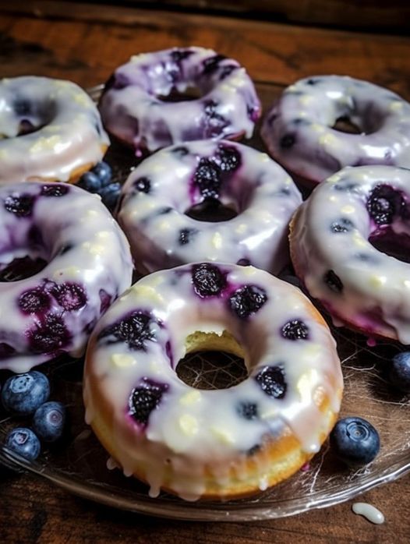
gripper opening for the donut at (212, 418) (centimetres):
9
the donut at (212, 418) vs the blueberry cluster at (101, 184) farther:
blueberry cluster
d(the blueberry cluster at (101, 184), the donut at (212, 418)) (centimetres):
18
